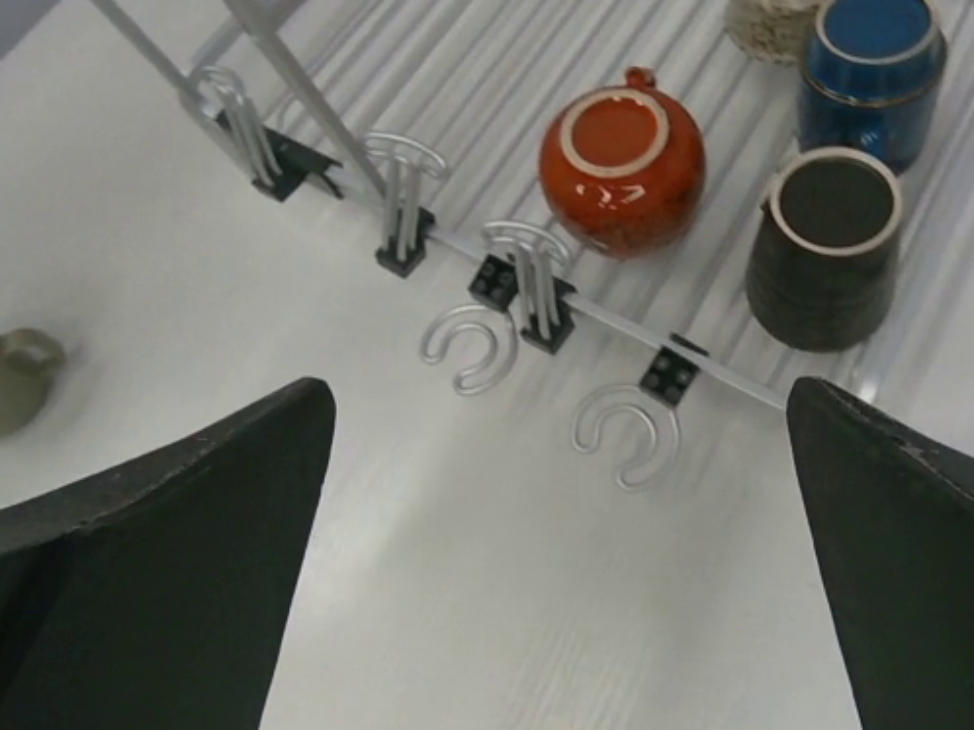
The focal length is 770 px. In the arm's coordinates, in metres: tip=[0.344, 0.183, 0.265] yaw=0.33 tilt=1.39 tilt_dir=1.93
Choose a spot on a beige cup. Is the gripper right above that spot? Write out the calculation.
Beige cup: pixel (2, 372)
Where the gripper would land: (656, 588)
Gap right in the image ≈ -0.368 m
Gap up in the image ≈ 0.119 m
Image right, in the arm's axes = (cos(yaw), sin(yaw)) = (cos(0.33), sin(0.33)) = (0.946, 0.324)
Image up, in the arm's axes = (-sin(yaw), cos(yaw)) = (-0.324, 0.946)
Move = gap right × image right + gap up × image up = -0.368 × (0.946, 0.324) + 0.119 × (-0.324, 0.946) = (-0.387, -0.007) m
Goal = tip + move = (0.344, 0.183) + (-0.387, -0.007) = (-0.043, 0.176) m
Length of the move = √((-0.387)² + (-0.007)²) = 0.387 m
Lined up (within 0.02 m)? 0.387 ≥ 0.02, so no
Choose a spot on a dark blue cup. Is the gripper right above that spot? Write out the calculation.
Dark blue cup: pixel (877, 55)
Where the gripper would land: (656, 588)
Gap right in the image ≈ 0.113 m
Gap up in the image ≈ 0.188 m
Image right, in the arm's axes = (cos(yaw), sin(yaw)) = (cos(0.33), sin(0.33)) = (0.946, 0.324)
Image up, in the arm's axes = (-sin(yaw), cos(yaw)) = (-0.324, 0.946)
Move = gap right × image right + gap up × image up = 0.113 × (0.946, 0.324) + 0.188 × (-0.324, 0.946) = (0.046, 0.214) m
Goal = tip + move = (0.344, 0.183) + (0.046, 0.214) = (0.390, 0.397) m
Length of the move = √(0.046² + 0.214²) = 0.219 m
Lined up (within 0.02 m)? 0.219 ≥ 0.02, so no
